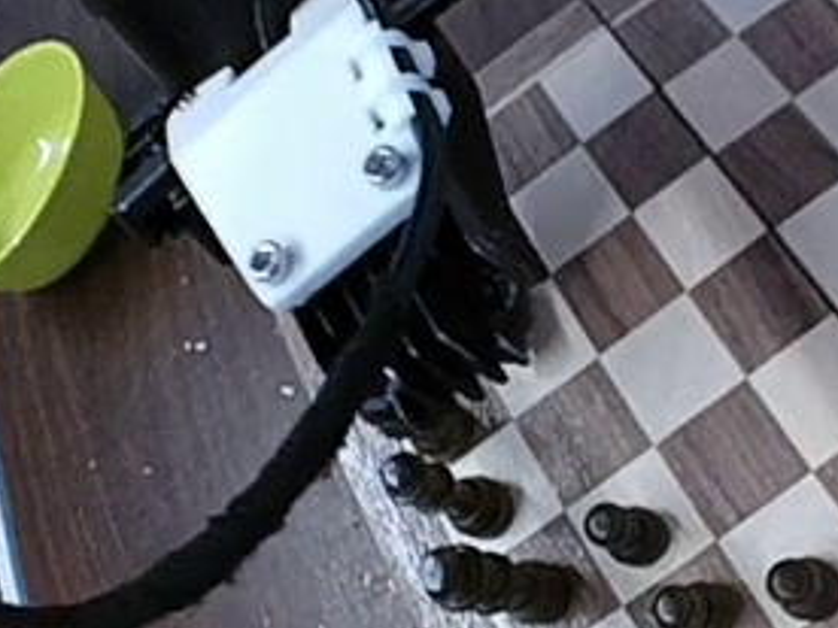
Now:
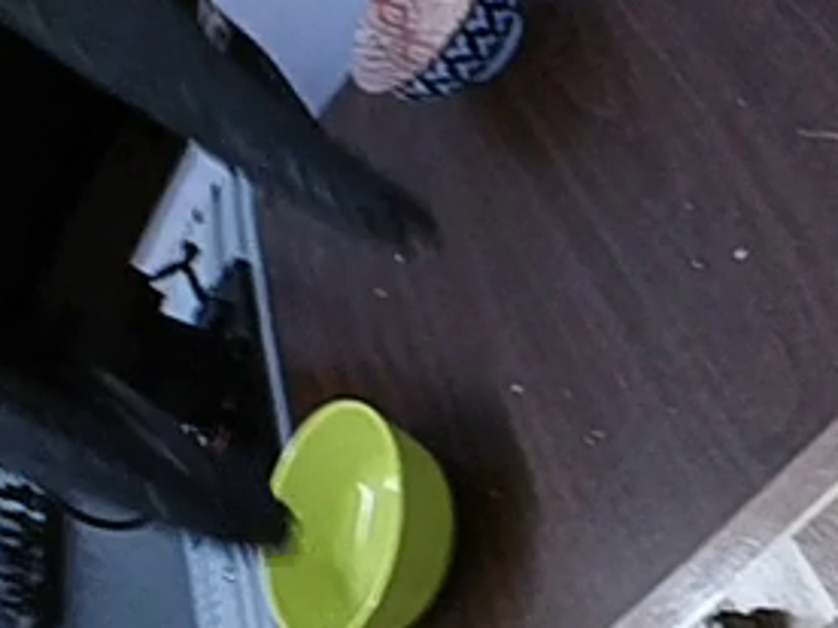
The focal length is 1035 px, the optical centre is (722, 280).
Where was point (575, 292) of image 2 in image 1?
out of view
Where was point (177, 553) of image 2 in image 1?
out of view
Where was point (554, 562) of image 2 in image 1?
hidden
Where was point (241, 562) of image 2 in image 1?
out of view
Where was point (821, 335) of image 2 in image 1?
out of view
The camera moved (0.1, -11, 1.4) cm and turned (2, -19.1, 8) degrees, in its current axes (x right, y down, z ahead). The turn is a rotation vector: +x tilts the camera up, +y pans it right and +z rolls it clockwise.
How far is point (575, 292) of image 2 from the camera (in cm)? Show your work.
Match in image 1: out of view, so can't triangulate
Depth ≈ 45.5 cm
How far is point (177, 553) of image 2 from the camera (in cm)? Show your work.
Match in image 1: out of view, so can't triangulate
Depth ≈ 60.5 cm
